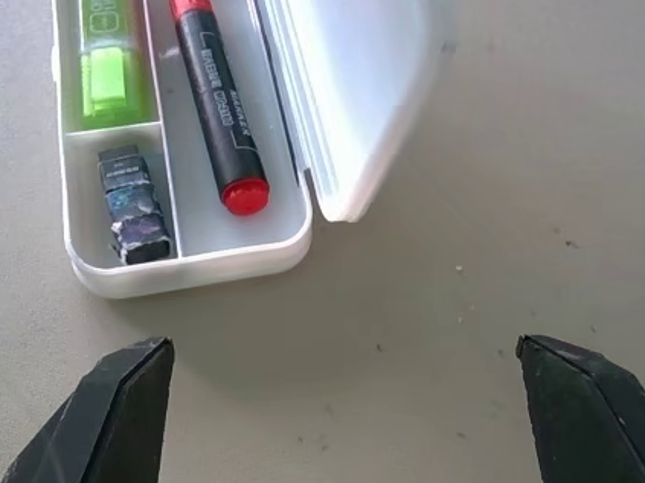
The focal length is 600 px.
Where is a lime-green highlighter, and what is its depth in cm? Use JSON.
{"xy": [118, 95], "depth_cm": 23.4}
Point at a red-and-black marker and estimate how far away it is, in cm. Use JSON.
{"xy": [240, 175], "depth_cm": 22.1}
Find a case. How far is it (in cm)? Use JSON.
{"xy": [337, 43], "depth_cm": 21.6}
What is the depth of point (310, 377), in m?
0.206
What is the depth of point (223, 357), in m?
0.208
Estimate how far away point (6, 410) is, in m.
0.198
